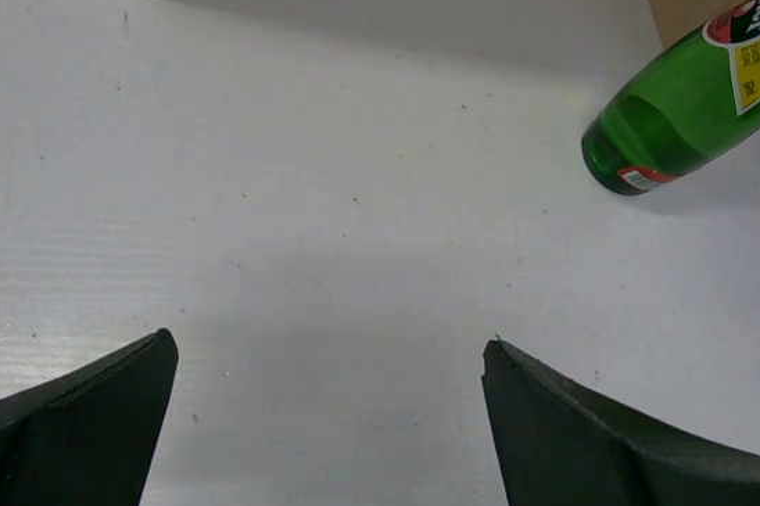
(1) If the gripper were to line up with the bottle @ (x=691, y=94), would it shift left or right?
Solution: For the bottle @ (x=691, y=94), it's right.
